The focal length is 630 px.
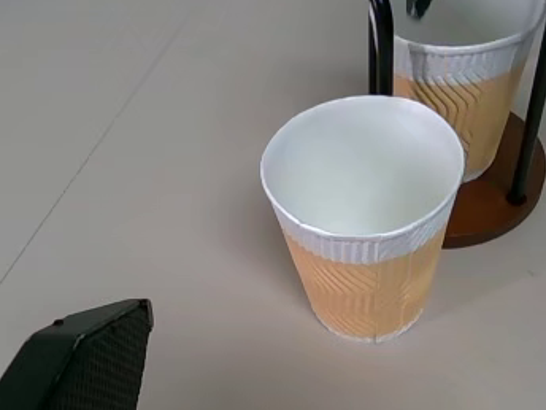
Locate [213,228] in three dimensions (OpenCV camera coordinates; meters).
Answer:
(-0.030, 0.012, 0.322)

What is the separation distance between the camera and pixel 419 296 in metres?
0.238

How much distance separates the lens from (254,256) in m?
0.304

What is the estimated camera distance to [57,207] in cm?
35.2

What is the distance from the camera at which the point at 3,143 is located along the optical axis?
1.305 ft

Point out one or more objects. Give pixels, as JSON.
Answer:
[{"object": "wire cup holder", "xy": [532, 169]}]

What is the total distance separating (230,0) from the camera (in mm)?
456

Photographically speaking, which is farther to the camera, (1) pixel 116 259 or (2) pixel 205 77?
(2) pixel 205 77

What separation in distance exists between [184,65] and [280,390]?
236 mm

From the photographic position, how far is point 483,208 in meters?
0.294

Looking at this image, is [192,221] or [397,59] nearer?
[397,59]

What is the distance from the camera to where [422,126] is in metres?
0.231

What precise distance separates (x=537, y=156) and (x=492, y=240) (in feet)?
0.171

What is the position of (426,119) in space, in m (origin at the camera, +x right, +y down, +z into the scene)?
(0.055, -0.030, 0.229)

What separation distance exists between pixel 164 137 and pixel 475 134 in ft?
0.600

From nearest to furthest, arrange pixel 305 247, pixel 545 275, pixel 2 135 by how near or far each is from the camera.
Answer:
pixel 305 247 → pixel 545 275 → pixel 2 135

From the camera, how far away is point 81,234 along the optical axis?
1.100 feet
